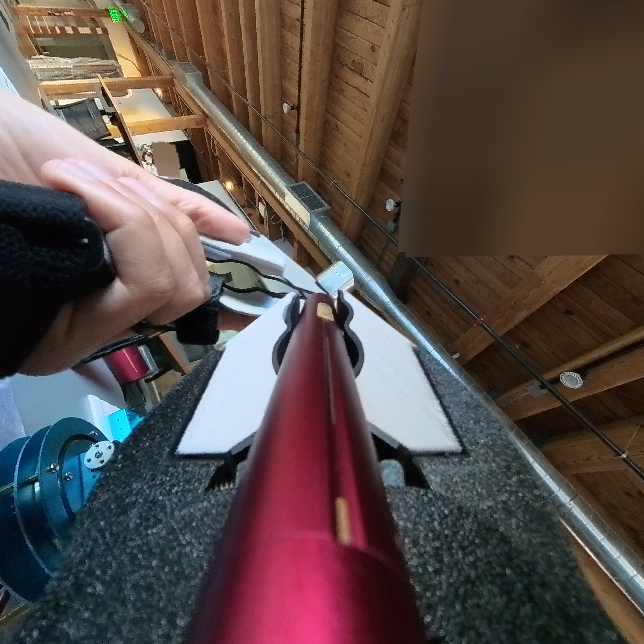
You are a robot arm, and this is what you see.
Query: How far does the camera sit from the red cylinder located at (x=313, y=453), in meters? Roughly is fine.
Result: approximately 0.05 meters
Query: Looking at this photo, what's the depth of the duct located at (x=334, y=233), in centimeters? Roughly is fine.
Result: approximately 351 centimeters
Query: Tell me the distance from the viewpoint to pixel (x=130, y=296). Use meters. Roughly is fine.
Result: approximately 0.09 meters
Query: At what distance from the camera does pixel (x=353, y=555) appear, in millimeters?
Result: approximately 38 millimeters
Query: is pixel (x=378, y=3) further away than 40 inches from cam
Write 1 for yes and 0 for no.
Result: 1
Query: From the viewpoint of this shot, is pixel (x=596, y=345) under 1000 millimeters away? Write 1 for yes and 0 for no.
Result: 0
